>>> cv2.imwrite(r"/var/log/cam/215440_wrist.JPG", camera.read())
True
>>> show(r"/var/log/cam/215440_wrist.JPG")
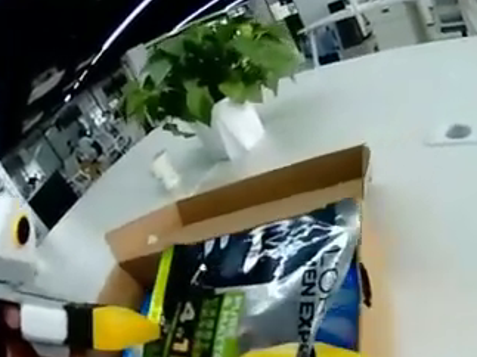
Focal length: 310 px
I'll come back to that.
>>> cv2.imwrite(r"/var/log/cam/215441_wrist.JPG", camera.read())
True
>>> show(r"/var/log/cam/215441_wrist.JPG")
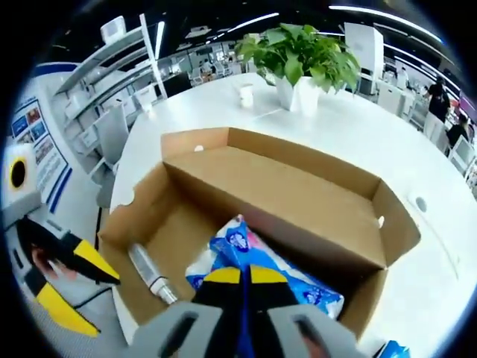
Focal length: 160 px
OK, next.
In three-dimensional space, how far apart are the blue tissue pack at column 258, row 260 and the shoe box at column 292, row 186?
4 inches
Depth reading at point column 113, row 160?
37 inches
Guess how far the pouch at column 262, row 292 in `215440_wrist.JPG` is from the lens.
6 inches
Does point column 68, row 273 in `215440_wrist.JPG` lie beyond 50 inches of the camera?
no
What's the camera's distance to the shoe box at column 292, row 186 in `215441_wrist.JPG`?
7 inches
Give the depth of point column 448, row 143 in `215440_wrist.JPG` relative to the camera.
14 inches
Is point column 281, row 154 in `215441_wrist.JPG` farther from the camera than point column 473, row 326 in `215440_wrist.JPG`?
yes
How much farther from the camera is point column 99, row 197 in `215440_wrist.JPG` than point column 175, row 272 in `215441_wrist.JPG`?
40 inches
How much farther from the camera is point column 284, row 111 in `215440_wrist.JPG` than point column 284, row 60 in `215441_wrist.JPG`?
20 inches
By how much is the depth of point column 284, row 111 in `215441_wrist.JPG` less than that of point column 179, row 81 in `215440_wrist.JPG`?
5 inches
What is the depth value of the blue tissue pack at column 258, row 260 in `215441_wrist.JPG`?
4 inches
